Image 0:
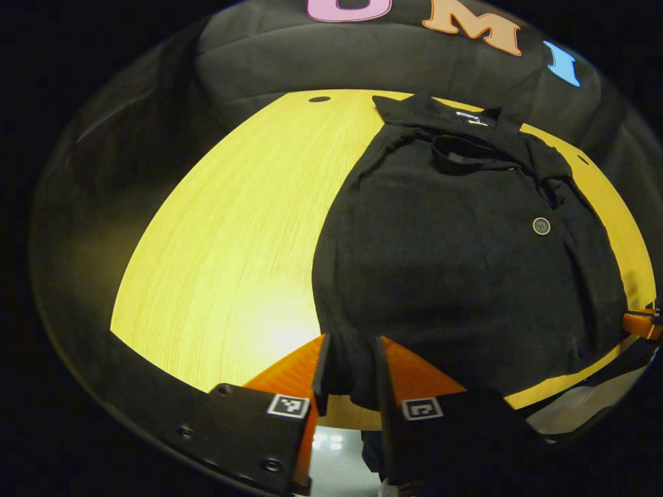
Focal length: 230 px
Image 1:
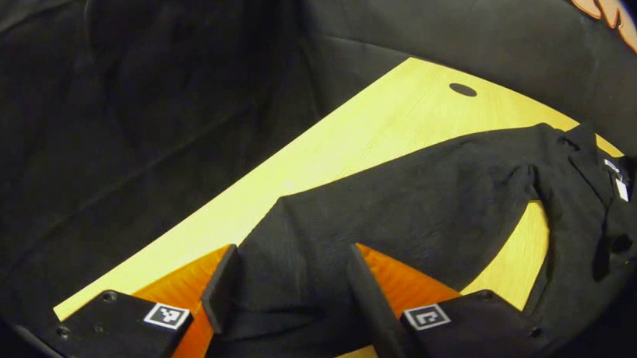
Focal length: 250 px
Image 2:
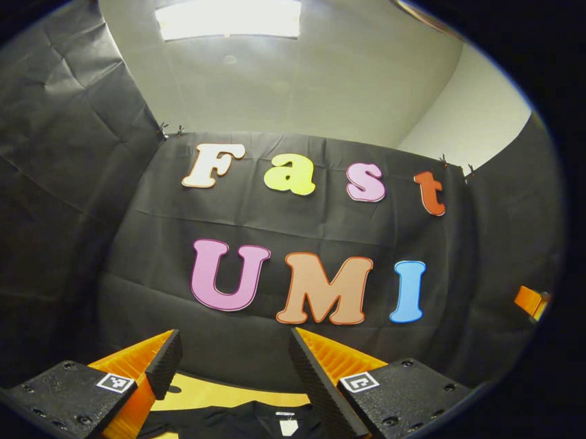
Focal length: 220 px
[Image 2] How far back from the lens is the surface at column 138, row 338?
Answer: Roughly 21.6 inches
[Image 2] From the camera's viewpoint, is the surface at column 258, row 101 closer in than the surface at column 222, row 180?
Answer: No
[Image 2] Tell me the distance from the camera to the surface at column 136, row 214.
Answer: Roughly 32.8 inches
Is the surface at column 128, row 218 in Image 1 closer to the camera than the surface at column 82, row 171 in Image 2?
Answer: Yes
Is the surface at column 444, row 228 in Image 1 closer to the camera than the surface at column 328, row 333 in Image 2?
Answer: Yes
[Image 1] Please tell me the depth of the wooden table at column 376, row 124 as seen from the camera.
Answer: Roughly 8.6 inches
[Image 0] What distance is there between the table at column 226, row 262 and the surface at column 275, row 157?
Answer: Roughly 6.4 inches
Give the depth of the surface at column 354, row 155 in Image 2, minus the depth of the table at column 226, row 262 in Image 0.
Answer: 31.7 inches
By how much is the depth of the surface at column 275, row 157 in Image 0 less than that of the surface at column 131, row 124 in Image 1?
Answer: 2.6 inches
